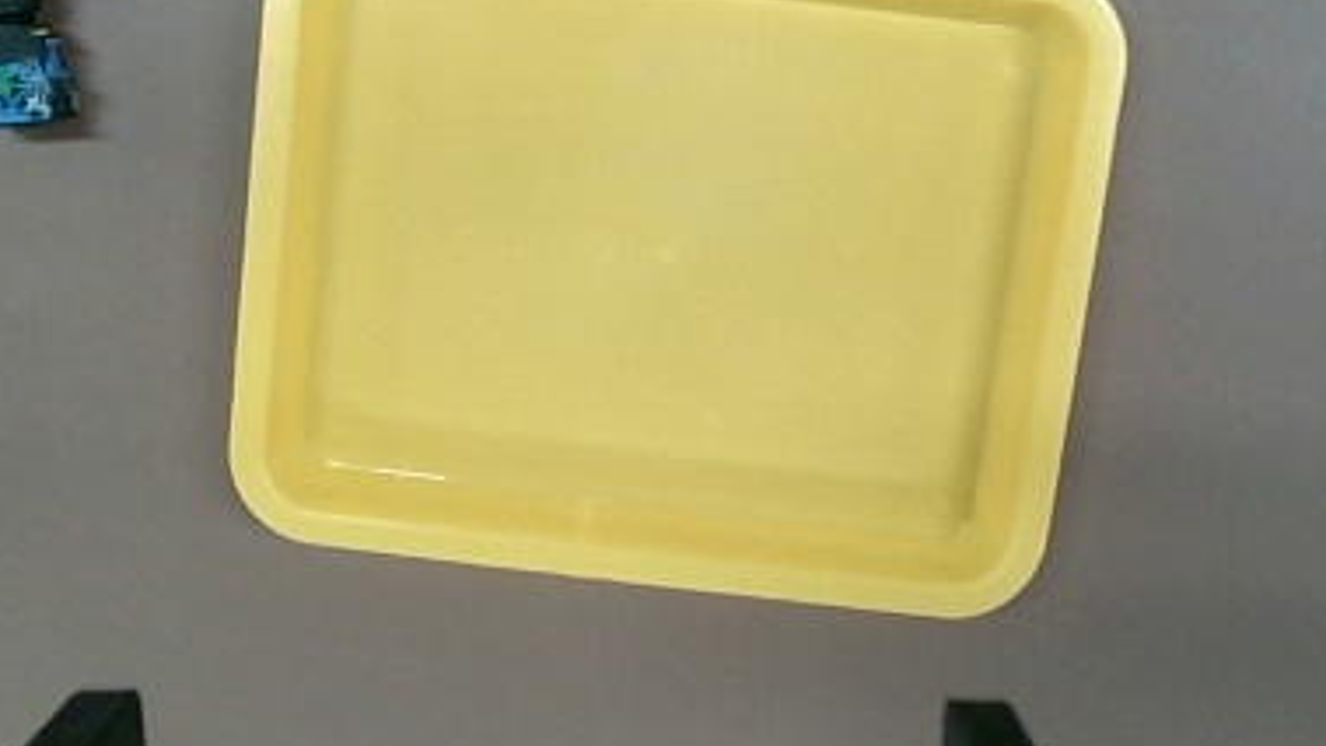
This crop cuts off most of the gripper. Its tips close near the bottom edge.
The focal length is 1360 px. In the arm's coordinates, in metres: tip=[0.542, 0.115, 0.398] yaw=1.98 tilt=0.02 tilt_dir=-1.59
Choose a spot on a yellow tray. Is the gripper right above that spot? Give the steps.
Yellow tray: pixel (666, 243)
Spot straight below the gripper: (634, 281)
Offset right in the image ≈ 0.013 m
Offset up in the image ≈ 0.016 m
Image right, in the arm's axes = (cos(yaw), sin(yaw)) = (cos(1.98), sin(1.98)) = (-0.398, 0.917)
Image up, in the arm's axes = (-sin(yaw), cos(yaw)) = (-0.917, -0.398)
Move = offset right × image right + offset up × image up = 0.013 × (-0.398, 0.917) + 0.016 × (-0.917, -0.398) = (-0.020, 0.006) m
Goal = tip + move = (0.542, 0.115) + (-0.020, 0.006) = (0.522, 0.121) m
Length of the move = √((-0.020)² + 0.006²) = 0.021 m
Lined up (within 0.02 m)? 0.021 ≥ 0.02, so no
